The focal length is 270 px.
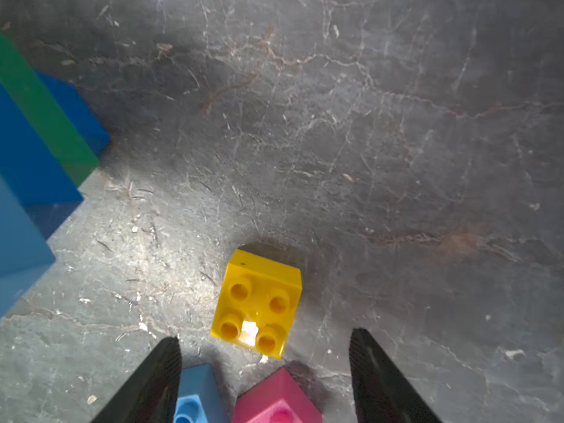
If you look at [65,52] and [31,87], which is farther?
[65,52]

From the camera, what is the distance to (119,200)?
0.124 metres

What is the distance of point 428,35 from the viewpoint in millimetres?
111

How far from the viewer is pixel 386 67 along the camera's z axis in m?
0.113

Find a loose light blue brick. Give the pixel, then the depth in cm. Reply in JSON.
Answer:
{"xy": [198, 409], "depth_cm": 12.0}

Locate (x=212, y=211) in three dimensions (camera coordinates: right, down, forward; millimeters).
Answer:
(-33, 0, 124)

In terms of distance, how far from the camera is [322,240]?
0.409ft

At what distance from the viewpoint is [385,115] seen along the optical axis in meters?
0.116

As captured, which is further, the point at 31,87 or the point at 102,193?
the point at 102,193

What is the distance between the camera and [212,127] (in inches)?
4.63

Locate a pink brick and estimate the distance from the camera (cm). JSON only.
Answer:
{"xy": [276, 413], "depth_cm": 11.8}

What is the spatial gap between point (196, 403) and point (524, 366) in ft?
0.491

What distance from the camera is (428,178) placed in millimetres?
120

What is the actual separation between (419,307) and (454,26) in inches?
4.36

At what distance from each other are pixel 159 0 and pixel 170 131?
5.1 cm

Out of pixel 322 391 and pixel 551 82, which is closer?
pixel 551 82

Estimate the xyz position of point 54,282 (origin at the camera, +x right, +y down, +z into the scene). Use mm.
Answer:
(-120, 35, 131)

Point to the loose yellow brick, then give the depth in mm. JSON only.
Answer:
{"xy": [257, 302], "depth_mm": 109}

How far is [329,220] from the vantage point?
12.3cm

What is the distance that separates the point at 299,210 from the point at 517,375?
0.122 metres
